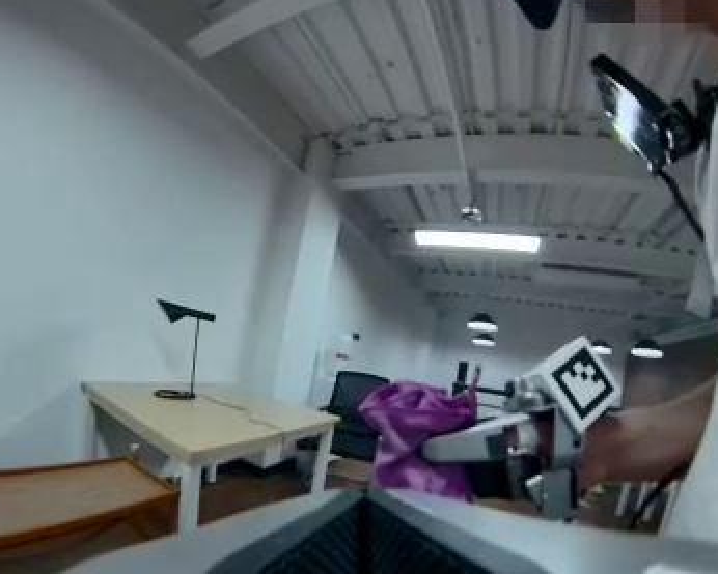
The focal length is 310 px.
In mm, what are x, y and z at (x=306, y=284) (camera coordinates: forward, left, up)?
(2425, 410, 21)

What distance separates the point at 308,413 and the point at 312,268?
1290mm

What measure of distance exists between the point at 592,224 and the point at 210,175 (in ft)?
12.35

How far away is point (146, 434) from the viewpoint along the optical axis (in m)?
0.82

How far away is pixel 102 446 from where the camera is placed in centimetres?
111.1

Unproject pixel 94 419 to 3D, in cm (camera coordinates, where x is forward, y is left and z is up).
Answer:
(109.6, 124.7, -58.7)

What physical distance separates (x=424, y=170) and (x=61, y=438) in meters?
2.84

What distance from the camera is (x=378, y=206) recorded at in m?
3.91

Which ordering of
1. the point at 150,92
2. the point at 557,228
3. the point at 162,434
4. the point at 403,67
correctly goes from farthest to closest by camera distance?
the point at 557,228 > the point at 403,67 > the point at 150,92 > the point at 162,434

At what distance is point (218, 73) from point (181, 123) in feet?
1.39

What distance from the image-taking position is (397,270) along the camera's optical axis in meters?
5.03

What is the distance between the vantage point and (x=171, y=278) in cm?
158.5

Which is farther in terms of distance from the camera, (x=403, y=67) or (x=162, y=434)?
(x=403, y=67)

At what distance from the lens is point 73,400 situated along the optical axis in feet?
3.42

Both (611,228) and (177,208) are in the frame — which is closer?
(177,208)

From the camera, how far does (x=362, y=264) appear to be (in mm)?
3885

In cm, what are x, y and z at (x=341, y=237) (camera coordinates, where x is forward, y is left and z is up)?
(341.5, 18.8, 54.4)

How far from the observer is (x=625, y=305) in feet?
13.79

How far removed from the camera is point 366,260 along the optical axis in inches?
156.89

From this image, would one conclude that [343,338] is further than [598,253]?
No

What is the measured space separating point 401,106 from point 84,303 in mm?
2404

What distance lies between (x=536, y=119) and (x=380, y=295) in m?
2.90

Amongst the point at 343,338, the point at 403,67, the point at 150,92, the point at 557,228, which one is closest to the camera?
the point at 150,92
